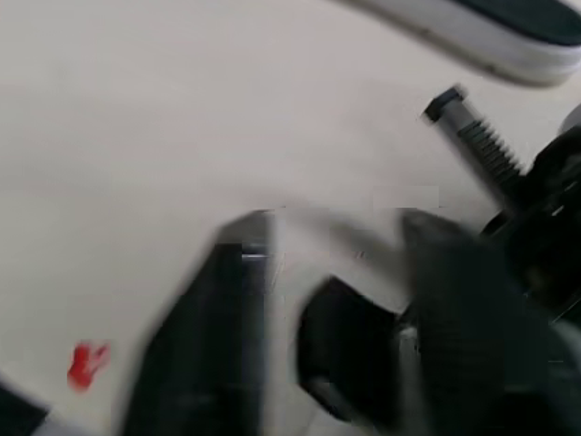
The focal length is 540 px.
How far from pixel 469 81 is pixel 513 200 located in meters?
0.151

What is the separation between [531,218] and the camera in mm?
151

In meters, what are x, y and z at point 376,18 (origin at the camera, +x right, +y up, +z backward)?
(0.052, 0.120, -0.318)

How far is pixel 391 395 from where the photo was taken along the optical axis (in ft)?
0.305

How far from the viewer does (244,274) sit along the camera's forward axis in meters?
0.077

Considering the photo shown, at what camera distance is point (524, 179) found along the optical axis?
16.7 cm

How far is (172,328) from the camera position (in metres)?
0.072

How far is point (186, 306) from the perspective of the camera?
0.074 meters

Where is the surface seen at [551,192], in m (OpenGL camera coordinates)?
(0.074, 0.007, -0.152)

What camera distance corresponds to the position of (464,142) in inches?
6.84

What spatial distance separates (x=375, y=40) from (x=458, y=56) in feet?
0.169

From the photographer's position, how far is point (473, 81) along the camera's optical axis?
29.7 cm

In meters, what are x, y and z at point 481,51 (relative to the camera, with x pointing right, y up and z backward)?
(0.110, 0.096, -0.305)

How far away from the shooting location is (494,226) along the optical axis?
179 mm

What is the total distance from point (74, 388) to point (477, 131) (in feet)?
0.465
